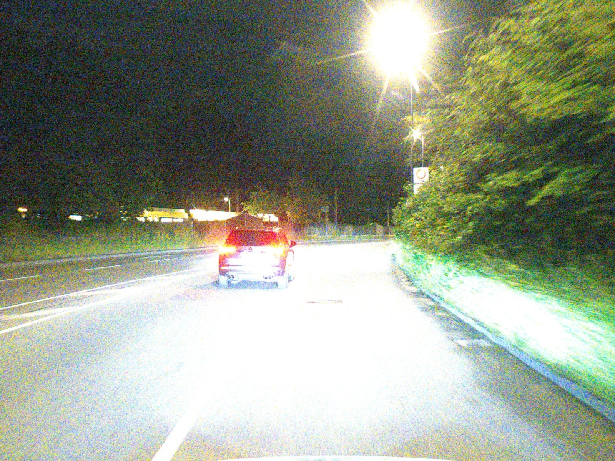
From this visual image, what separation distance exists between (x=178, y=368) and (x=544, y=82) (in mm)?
6298

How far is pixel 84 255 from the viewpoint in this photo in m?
29.7

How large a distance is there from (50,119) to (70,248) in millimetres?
38363

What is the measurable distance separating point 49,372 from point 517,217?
25.7 ft

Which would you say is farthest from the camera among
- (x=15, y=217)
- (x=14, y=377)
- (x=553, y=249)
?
(x=15, y=217)

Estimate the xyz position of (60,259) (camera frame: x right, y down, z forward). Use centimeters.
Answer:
(-1094, 124, 2758)

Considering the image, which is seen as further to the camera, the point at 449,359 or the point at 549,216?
the point at 549,216

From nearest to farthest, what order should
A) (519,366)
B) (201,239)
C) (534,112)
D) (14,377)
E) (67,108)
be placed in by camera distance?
1. (14,377)
2. (519,366)
3. (534,112)
4. (201,239)
5. (67,108)

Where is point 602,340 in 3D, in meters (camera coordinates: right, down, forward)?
(2.58, 0.92, 5.43)

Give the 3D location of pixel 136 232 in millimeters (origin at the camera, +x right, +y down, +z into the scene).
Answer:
(-11280, 108, 41074)

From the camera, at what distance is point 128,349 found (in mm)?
8136

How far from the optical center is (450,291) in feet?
35.9

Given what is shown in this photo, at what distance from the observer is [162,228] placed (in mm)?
45115

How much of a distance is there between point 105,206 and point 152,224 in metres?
11.7

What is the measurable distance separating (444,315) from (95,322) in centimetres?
616

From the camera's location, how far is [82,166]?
33.6m

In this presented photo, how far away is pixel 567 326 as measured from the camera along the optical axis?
6.18m

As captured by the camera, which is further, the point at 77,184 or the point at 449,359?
the point at 77,184

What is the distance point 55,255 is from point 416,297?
18.8m

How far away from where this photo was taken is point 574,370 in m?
6.05

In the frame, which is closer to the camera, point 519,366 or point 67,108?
point 519,366

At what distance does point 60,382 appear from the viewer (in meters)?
6.44

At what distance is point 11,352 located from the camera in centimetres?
810
